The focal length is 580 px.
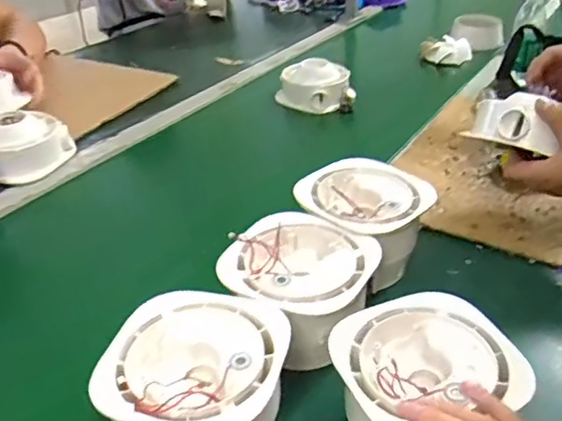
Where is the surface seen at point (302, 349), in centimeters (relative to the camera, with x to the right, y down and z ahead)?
(2.0, 13.0, 52.9)

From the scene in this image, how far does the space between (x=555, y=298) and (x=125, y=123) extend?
796 millimetres

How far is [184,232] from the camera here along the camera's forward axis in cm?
116.0

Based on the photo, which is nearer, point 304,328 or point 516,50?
point 304,328

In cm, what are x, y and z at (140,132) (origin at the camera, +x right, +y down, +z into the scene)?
(-25.2, -14.0, 107.5)

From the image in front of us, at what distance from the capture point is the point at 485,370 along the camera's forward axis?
1.421 feet

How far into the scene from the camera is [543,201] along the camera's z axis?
79.4 cm

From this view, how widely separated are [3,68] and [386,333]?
2.873 feet

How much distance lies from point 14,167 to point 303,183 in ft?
1.50

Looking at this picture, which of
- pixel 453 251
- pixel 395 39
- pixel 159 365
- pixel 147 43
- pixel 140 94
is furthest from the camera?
pixel 395 39

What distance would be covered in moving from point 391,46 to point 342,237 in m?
1.55

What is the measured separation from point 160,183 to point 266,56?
443 mm

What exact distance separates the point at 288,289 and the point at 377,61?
5.129 ft

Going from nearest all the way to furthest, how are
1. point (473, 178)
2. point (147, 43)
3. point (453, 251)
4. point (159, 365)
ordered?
point (159, 365), point (453, 251), point (473, 178), point (147, 43)

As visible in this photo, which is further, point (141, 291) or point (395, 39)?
point (395, 39)

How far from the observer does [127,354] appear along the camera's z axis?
0.47 meters

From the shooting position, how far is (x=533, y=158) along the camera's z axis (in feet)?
2.20

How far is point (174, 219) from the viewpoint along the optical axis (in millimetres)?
1158

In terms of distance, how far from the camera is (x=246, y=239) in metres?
0.58

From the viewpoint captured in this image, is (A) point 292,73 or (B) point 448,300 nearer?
(B) point 448,300

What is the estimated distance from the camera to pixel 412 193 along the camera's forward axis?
65.1 cm

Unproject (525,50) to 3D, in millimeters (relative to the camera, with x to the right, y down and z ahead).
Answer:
(503, -328, 1163)

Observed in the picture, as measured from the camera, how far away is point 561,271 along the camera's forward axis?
0.67 meters
